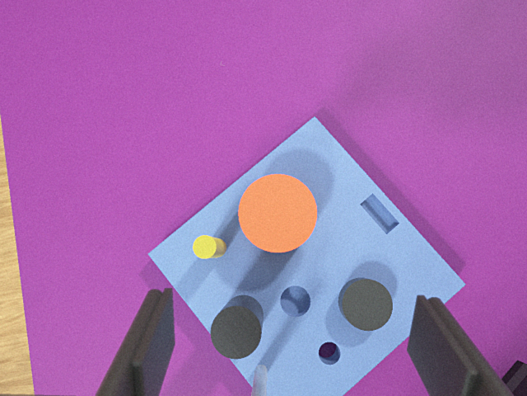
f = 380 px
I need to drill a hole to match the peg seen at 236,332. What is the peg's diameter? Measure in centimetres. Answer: 2.3 cm
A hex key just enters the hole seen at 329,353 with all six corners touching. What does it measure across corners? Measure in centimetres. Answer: 1.2 cm
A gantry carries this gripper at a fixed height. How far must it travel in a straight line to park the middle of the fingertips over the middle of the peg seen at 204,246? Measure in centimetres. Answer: 4.2 cm
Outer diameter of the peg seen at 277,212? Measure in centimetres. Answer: 4.1 cm
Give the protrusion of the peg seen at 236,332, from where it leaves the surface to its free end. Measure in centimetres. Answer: 4.5 cm
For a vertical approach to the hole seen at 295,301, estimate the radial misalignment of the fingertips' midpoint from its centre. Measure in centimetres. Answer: 1.3 cm
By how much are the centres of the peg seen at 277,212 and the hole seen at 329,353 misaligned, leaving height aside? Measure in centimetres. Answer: 8.2 cm
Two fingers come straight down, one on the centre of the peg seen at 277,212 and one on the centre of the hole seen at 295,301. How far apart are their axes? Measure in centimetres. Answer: 4.9 cm
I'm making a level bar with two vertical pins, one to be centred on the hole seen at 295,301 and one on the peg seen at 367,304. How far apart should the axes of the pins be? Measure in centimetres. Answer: 3.8 cm
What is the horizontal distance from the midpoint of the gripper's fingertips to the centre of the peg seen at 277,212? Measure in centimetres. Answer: 3.8 cm
